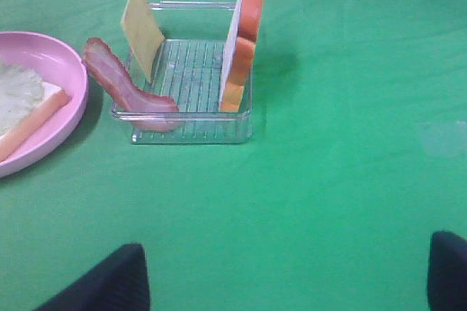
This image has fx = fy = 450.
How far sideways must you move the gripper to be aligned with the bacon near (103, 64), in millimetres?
Left 161 millimeters.
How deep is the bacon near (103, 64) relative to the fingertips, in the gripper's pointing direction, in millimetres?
~327 millimeters.
